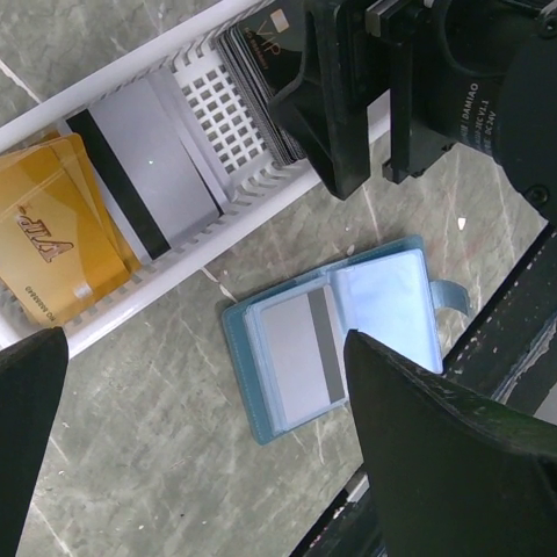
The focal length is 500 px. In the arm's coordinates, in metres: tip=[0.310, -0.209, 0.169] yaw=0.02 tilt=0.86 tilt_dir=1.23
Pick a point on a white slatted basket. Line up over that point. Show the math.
White slatted basket: at (267, 185)
Where the gripper would land: (123, 291)
Error right in the image ≈ 0.090 m
Error up in the image ≈ 0.060 m
Image right, in the arm's axes = (cos(yaw), sin(yaw)) = (cos(0.02), sin(0.02)) = (1.000, 0.020)
Image up, in the arm's axes = (-sin(yaw), cos(yaw)) = (-0.020, 1.000)
Move = error right * image right + error up * image up = 0.090 * (1.000, 0.020) + 0.060 * (-0.020, 1.000) = (0.089, 0.062) m
New position = tip + move = (0.310, -0.209) + (0.089, 0.062) = (0.399, -0.147) m
Distance to move = sqrt(0.089^2 + 0.062^2) = 0.108 m
Lined up before moving (within 0.02 m)? 0.108 >= 0.02, so no
